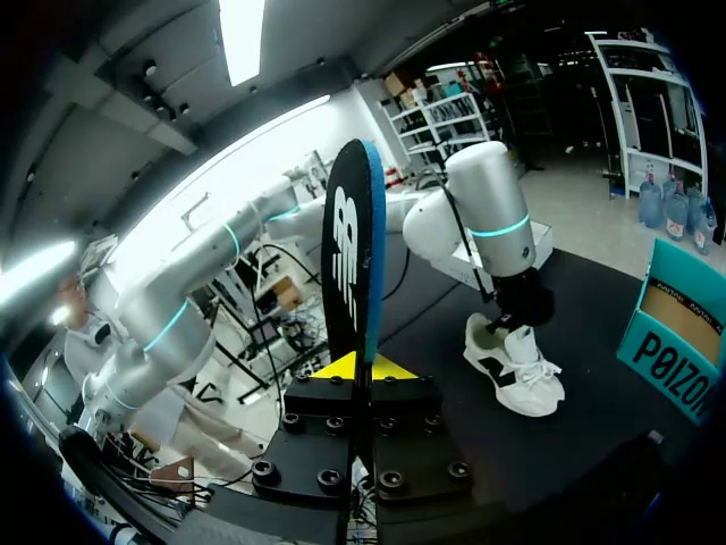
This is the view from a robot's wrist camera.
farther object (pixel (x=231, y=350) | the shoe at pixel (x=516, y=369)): pixel (x=231, y=350)
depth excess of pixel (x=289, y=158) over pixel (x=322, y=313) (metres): 1.79
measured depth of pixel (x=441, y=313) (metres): 0.69
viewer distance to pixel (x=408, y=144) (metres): 4.83
